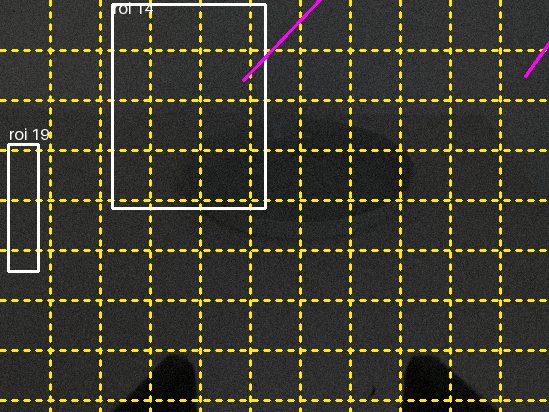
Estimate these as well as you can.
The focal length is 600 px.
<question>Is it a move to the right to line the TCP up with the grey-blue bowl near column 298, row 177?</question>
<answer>yes</answer>
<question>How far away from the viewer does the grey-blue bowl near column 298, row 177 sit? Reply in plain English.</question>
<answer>It's about 0.511 metres away.</answer>
